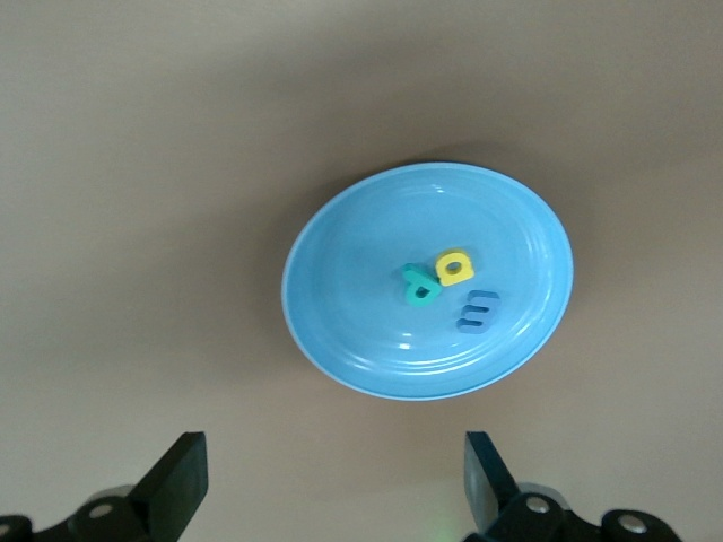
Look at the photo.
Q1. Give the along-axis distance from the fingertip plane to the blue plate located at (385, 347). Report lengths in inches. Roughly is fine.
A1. 7 in

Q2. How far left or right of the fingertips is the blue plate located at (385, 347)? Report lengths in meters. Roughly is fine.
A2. Right 0.03 m

